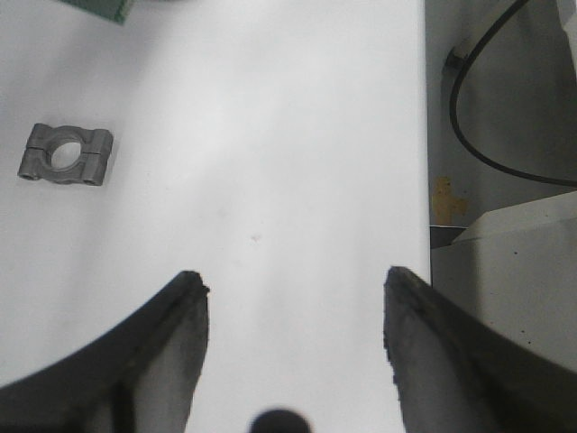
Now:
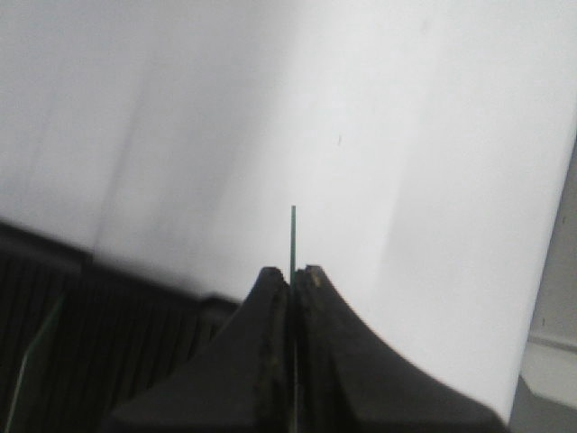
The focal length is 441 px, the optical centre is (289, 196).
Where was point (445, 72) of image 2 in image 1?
[281, 262]
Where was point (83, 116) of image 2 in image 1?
out of view
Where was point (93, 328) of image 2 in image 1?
out of view
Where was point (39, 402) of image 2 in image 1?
out of view
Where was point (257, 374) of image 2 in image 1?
on the gripper
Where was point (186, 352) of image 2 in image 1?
out of view
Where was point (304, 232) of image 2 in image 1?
out of view
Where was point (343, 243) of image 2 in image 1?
out of view
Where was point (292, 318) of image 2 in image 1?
on the gripper
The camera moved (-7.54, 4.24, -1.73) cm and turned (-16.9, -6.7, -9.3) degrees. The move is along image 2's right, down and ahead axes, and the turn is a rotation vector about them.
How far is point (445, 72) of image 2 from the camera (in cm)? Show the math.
Match in image 1: (281, 262)
Lens distortion: small
With the camera's turn undone = (281, 262) rotated by (16.9, 6.7, 9.3) degrees = (333, 133)
Disparity in x = 333 − 445 = -112 px
Pixels from centre = 333 − 289 = 44 px
Depth = (focal length × move right − pixels from centre × move ahead) ÷ disparity = (441 × (-7.54) − 44 × (-1.73)) ÷ (-112) = (-3325.14 − (-76.12)) ÷ (-112) = -3249.02 ÷ (-112) = 29.0 cm
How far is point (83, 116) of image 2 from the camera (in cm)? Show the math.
Match in image 1: out of view, so can't triangulate
Depth by eye ≈ 31.2 cm
